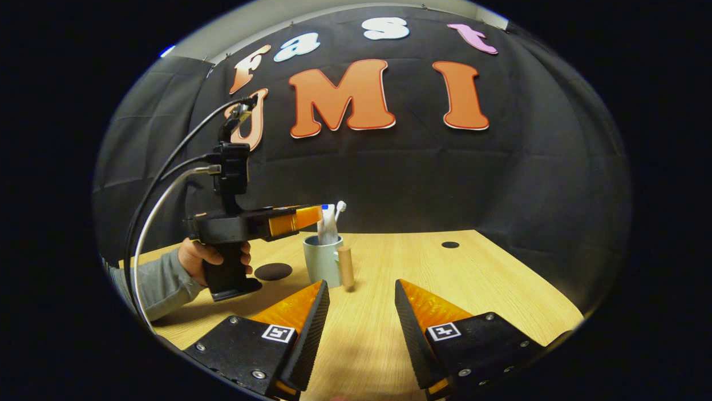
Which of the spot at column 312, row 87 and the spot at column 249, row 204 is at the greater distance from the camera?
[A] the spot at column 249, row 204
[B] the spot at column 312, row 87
[A]
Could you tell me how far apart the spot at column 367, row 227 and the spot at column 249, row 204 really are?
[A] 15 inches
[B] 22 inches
[B]
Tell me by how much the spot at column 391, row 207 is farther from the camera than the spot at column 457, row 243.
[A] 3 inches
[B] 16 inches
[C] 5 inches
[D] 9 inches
[C]
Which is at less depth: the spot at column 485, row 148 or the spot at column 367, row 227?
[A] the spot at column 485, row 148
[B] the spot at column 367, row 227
[A]
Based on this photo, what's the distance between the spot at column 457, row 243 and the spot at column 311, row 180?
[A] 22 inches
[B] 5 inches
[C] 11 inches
[A]
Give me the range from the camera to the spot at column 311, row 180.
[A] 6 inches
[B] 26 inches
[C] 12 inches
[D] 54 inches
[B]
